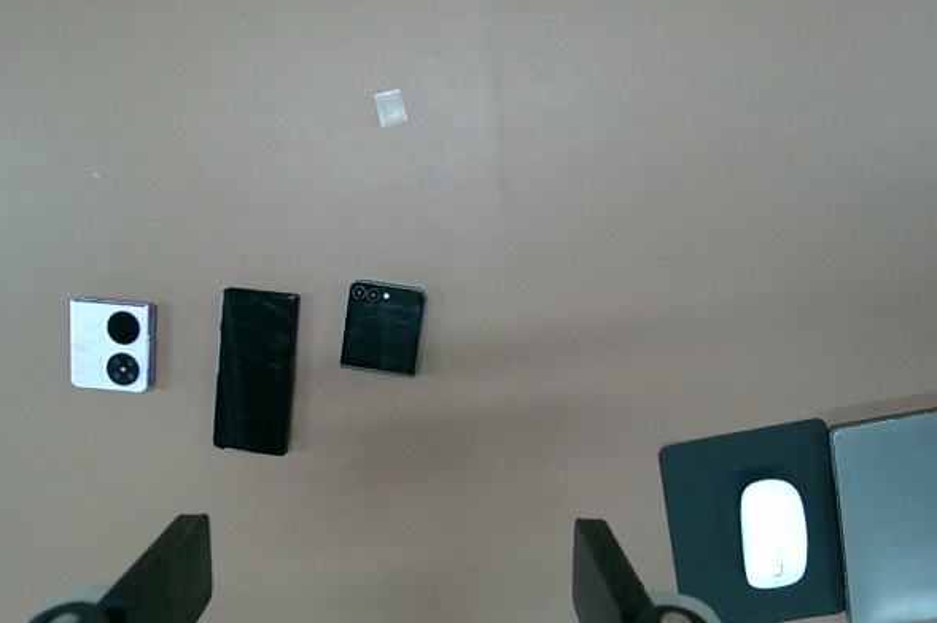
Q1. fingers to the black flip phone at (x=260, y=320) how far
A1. approximately 44.0 cm

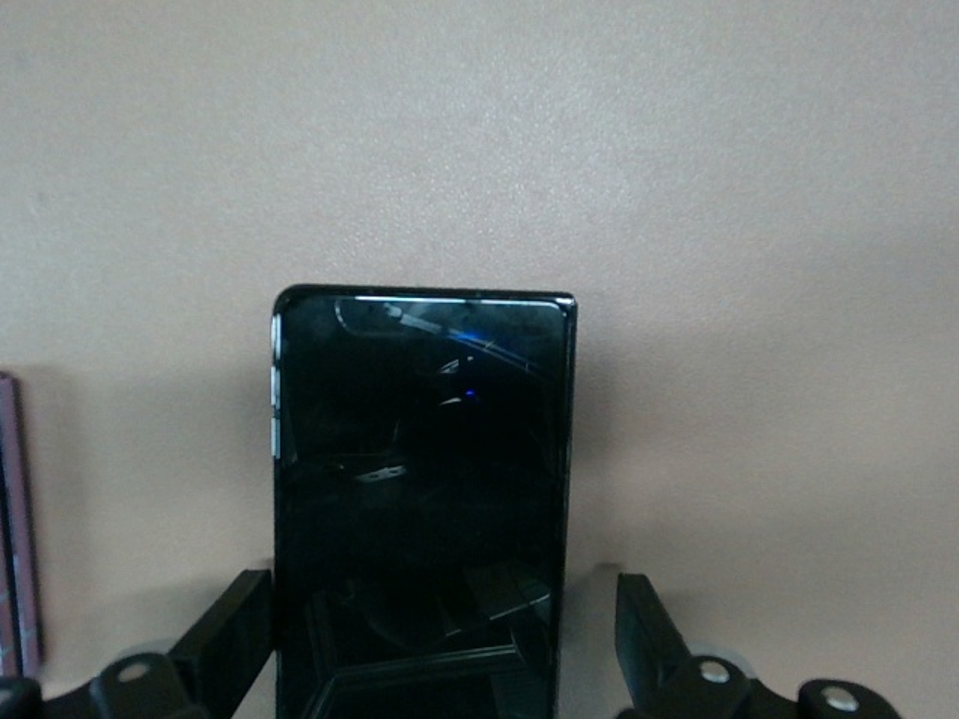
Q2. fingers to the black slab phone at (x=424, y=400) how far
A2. approximately 6.3 cm

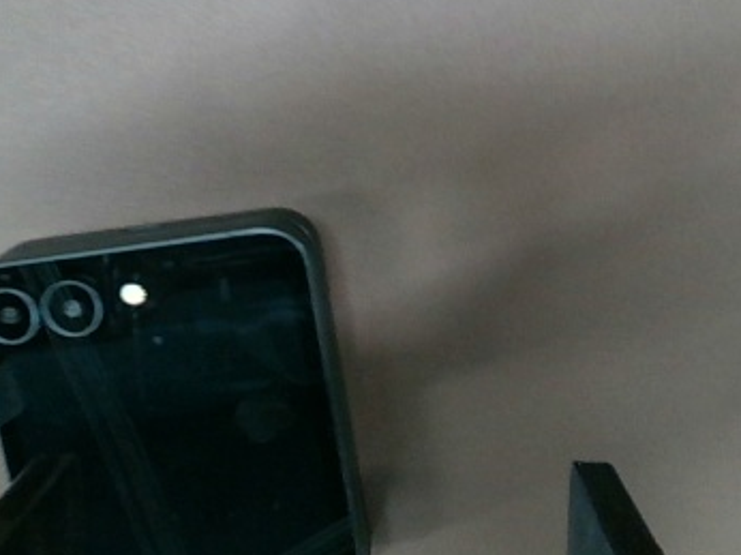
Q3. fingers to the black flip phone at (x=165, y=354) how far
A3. approximately 4.0 cm

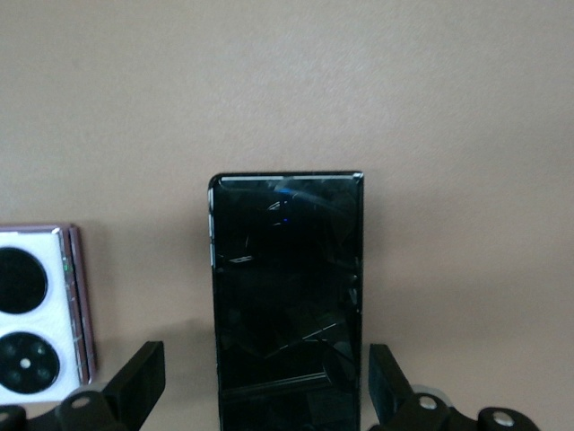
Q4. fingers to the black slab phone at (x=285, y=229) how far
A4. approximately 5.9 cm

